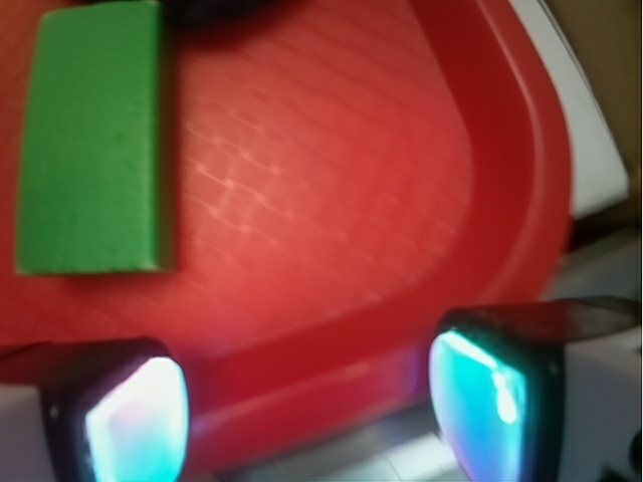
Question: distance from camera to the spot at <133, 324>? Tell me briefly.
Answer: 9.8 cm from the camera.

